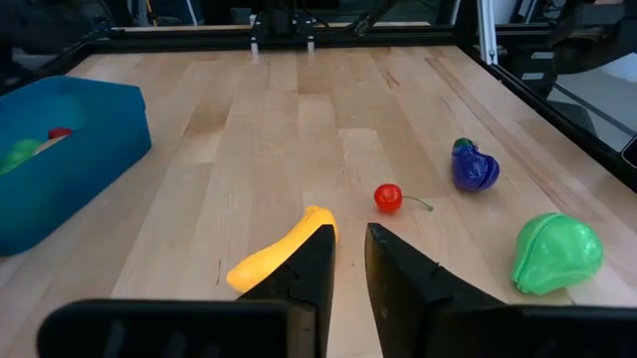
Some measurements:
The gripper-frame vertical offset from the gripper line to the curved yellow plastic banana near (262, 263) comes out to 70 millimetres down.
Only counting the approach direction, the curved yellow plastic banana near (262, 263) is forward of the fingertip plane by 88 millimetres.
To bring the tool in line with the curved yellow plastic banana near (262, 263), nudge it left.
